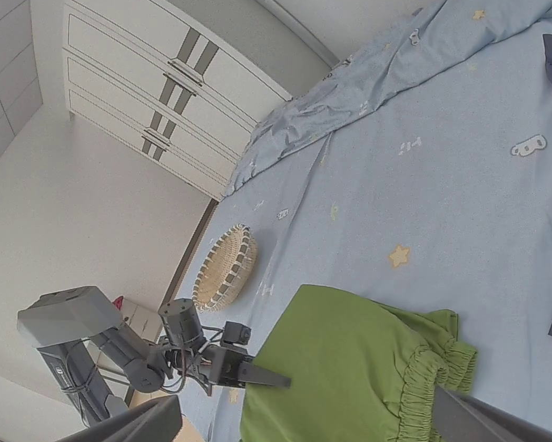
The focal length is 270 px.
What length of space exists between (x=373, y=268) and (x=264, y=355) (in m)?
0.21

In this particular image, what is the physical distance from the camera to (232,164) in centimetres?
222.1

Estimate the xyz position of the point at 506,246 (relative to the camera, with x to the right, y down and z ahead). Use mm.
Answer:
(260, 19, 246)

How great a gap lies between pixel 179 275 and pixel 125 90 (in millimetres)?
2471

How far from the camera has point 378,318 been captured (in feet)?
0.95

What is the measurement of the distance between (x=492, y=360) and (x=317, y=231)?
421 millimetres

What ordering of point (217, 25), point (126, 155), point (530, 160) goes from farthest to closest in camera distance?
point (126, 155), point (217, 25), point (530, 160)

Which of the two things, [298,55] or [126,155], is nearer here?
[298,55]

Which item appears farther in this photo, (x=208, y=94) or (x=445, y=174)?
(x=208, y=94)

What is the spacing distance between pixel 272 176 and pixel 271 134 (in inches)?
7.12

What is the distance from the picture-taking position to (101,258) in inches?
122.41

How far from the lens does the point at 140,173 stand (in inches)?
141.77

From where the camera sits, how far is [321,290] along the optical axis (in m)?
0.38

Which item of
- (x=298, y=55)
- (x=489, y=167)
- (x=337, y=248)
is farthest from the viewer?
(x=298, y=55)

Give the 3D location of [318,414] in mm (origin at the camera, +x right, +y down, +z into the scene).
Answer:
(48, 226, 270)

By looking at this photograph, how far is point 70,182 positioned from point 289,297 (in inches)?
148.55

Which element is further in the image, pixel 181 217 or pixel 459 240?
pixel 181 217

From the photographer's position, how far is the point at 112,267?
316.0cm

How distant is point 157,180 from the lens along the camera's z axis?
3.69 meters

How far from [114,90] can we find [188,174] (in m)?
1.01

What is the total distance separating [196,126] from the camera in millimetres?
1949

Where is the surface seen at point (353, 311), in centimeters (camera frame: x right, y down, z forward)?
(9.9, 11.3, 32.4)

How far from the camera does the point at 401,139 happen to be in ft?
1.71
